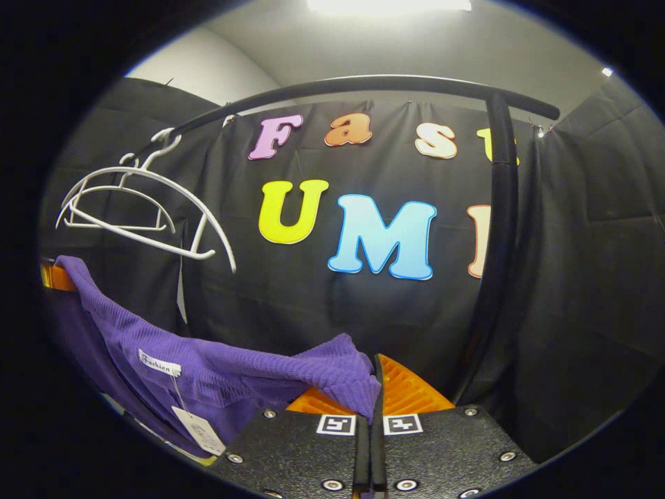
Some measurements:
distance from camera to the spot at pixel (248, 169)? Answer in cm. 102.8 centimeters
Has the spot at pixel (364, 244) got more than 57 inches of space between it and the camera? No
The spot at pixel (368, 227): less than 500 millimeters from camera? No
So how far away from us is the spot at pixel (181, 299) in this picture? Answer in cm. 98.8 centimeters
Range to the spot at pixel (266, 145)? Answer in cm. 103.3 centimeters
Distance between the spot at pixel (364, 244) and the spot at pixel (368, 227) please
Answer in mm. 71 millimeters
